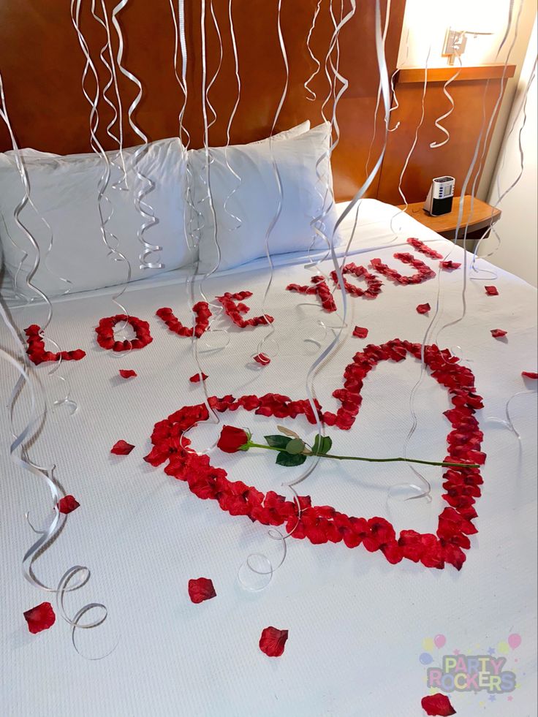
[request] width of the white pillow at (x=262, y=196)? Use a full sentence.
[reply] Measured across, the white pillow at (x=262, y=196) comes to 60 cm.
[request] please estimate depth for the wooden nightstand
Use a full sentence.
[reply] The camera is separated from the wooden nightstand by 315 cm.
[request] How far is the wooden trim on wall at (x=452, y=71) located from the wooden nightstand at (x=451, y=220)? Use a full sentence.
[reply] A string stretched from the wooden trim on wall at (x=452, y=71) to the wooden nightstand at (x=451, y=220) would measure 66 cm.
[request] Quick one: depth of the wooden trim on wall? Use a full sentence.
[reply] The distance between the camera and the wooden trim on wall comes out to 303 cm.
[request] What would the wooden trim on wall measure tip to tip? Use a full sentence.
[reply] From one end to the other, the wooden trim on wall is roughly 54 cm.
